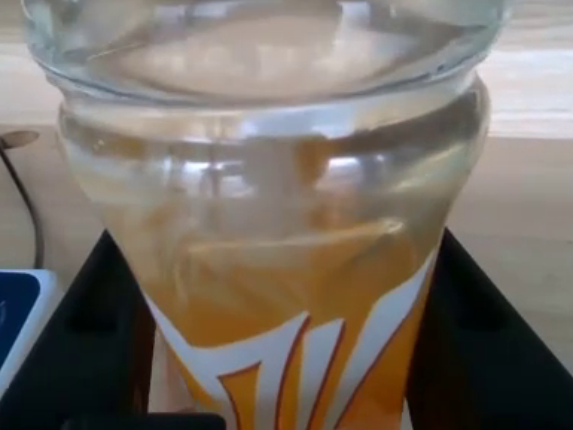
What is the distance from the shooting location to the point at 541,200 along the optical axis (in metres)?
0.352

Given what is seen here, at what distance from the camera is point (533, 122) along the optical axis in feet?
1.335

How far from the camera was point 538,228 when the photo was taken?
12.80 inches

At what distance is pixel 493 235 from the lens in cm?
31.8

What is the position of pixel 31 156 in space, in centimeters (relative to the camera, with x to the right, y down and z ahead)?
(-23.5, -5.3, 42.5)

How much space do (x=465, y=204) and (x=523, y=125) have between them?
11.0cm

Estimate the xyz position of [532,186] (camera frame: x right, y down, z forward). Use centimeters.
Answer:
(17.4, -2.1, 36.7)

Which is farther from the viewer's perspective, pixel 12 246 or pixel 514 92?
pixel 514 92

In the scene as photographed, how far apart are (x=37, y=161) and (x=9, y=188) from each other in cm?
4.7

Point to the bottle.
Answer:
(265, 234)

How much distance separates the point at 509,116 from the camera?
406 mm

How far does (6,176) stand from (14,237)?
99 millimetres

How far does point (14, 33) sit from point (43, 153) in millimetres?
122

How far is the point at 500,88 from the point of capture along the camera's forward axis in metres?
0.395

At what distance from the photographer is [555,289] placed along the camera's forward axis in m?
0.278

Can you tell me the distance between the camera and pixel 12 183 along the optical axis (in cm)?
38.5
